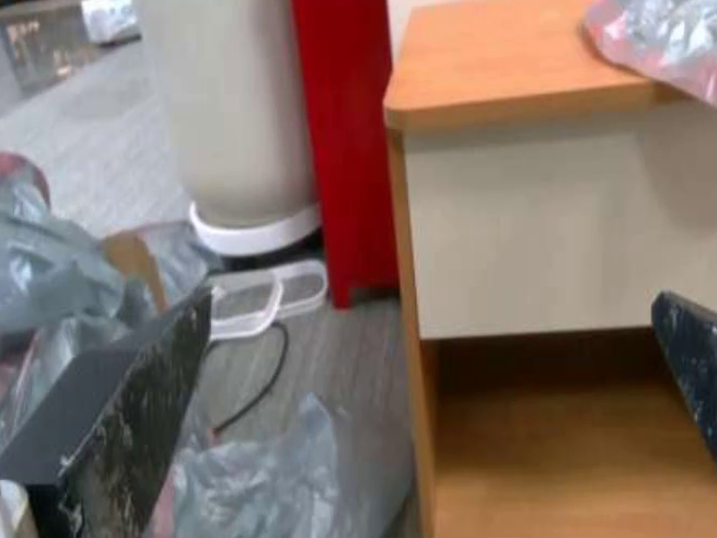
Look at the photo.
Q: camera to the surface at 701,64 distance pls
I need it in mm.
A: 338 mm
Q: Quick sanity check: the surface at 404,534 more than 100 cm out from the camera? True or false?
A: false
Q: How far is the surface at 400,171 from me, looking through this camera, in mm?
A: 416 mm
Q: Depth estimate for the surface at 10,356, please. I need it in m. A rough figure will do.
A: 0.71 m
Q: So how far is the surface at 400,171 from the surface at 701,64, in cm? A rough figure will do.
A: 21 cm
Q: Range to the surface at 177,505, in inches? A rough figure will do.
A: 26 in
